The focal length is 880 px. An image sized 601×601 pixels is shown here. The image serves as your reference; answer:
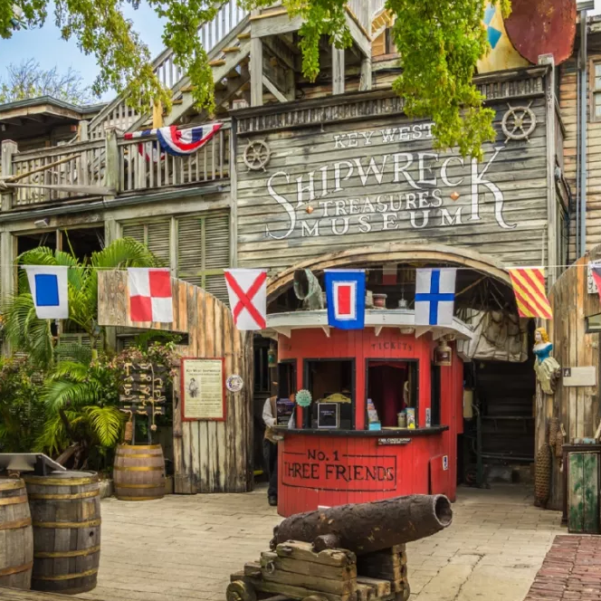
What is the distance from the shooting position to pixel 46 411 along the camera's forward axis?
48.8 feet

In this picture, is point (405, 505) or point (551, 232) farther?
point (551, 232)

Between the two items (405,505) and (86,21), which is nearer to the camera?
(405,505)

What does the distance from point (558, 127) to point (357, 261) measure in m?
3.88

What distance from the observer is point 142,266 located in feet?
52.2

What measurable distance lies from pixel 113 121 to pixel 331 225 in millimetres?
7177

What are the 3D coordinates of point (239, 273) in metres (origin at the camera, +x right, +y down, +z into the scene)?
(-0.86, -0.38, 12.48)

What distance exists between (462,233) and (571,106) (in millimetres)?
4262

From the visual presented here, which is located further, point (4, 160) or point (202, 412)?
point (4, 160)

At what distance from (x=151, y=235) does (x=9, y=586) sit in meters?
10.9

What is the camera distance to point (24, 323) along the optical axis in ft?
52.0

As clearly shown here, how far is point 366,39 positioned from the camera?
56.2 feet

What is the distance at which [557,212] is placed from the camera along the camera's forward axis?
13.5 m

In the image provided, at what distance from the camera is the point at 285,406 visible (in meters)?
12.6

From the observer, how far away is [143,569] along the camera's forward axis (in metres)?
8.46

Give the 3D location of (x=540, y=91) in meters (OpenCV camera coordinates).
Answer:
(3.59, -3.11, 13.19)

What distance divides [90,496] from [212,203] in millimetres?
9396

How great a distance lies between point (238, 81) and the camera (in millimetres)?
17712

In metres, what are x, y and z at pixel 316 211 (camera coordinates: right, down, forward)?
(0.26, -1.47, 14.61)

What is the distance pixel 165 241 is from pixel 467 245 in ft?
19.0

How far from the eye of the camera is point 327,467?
10940mm

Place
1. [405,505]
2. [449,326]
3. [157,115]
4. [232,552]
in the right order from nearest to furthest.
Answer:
[405,505], [232,552], [449,326], [157,115]

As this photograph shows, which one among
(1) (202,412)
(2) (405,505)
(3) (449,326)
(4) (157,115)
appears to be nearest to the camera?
(2) (405,505)
